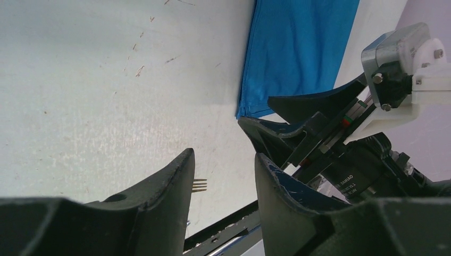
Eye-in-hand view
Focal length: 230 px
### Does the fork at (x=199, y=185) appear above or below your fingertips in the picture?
below

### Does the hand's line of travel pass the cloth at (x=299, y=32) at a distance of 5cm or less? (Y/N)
N

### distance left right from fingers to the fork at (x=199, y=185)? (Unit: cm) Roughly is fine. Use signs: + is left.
4

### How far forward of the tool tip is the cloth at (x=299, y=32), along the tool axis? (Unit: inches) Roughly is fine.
9

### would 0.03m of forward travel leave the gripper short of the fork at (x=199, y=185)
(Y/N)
Y

